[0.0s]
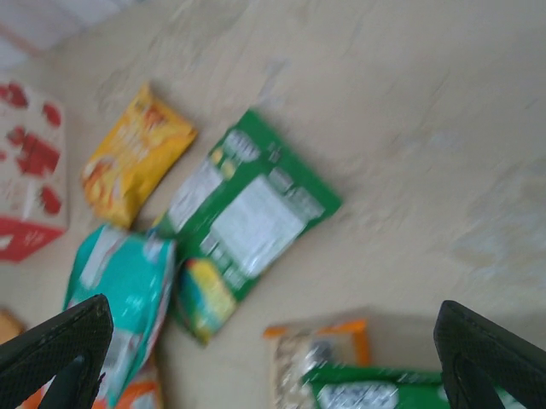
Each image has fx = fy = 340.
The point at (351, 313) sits 9.1 in from the camera.
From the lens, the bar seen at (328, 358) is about 8.5 in away.
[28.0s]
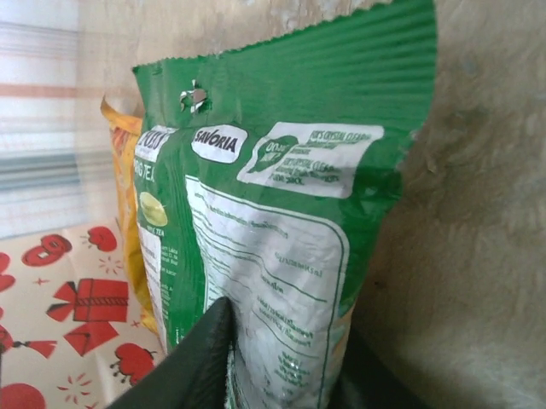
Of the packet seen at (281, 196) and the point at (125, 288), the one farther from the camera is the point at (125, 288).
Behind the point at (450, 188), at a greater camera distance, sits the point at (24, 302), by 8.6 in.
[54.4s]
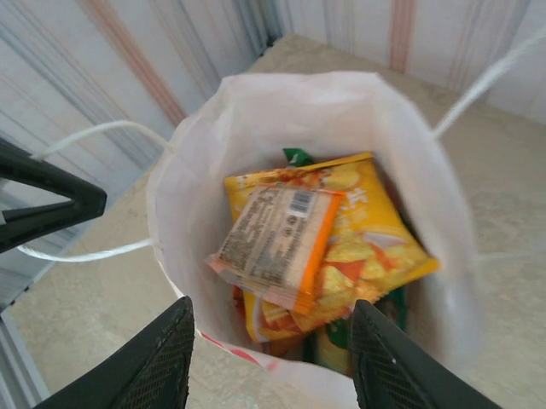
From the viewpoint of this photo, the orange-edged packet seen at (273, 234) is 9.8 in away.
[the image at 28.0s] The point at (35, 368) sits 9.7 in from the camera.
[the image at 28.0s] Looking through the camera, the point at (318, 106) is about 2.6 in away.
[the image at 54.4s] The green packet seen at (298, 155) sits 13.1 in from the camera.
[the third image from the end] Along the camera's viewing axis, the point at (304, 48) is 12.5 in out.
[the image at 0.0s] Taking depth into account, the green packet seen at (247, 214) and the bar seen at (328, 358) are 4.5 in apart.
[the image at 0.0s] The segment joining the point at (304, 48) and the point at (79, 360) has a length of 12.2 in.
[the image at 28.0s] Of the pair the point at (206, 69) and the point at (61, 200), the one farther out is the point at (61, 200).
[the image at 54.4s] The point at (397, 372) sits 2.6 in from the camera.
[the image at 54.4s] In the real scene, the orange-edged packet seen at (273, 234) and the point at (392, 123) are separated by 4.5 in, point to point.
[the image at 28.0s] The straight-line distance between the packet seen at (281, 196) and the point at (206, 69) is 2.4 in.
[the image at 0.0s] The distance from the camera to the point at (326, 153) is 10.9 in.
